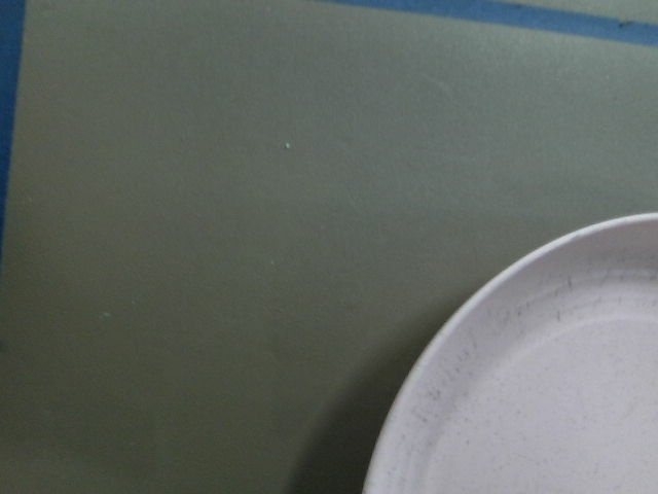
The camera sees the surface at column 594, row 153 at a depth of 7.6 in.
From where the picture was taken, the surface at column 275, row 338 is about 6.8 in away.
In this image, the depth of the surface at column 234, row 147 is roughly 6.8 in.
